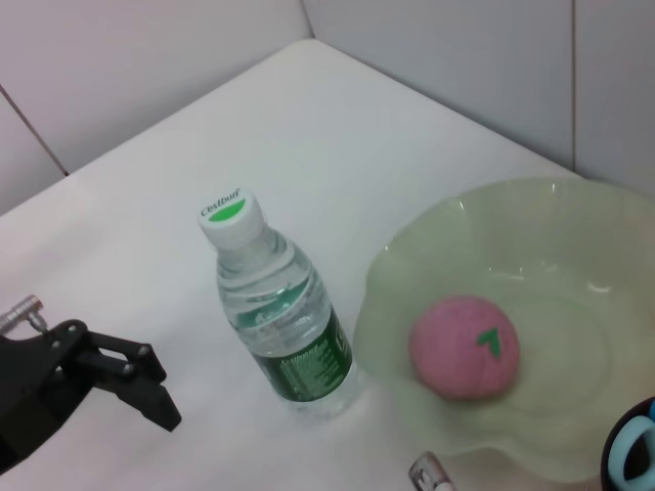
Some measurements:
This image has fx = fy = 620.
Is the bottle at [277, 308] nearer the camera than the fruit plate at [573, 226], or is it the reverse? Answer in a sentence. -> Comparing the bottle at [277, 308] with the fruit plate at [573, 226], the nearer to the camera is the bottle.
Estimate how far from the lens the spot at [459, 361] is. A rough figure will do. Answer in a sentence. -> From where the picture was taken, the spot at [459, 361] is about 37 cm away.
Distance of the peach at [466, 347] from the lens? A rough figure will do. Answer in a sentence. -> Relative to the camera, the peach at [466, 347] sits at a depth of 37 cm.
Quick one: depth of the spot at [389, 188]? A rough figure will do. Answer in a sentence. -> Along the camera's viewing axis, the spot at [389, 188] is 56 cm out.
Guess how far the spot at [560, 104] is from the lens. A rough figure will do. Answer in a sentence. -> Looking through the camera, the spot at [560, 104] is about 49 cm away.
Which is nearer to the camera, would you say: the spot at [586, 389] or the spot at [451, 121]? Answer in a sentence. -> Comparing the spot at [586, 389] and the spot at [451, 121], the smaller distance from the camera belongs to the spot at [586, 389].
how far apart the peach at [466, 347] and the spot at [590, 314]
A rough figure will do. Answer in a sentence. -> The distance of the peach at [466, 347] from the spot at [590, 314] is about 11 cm.
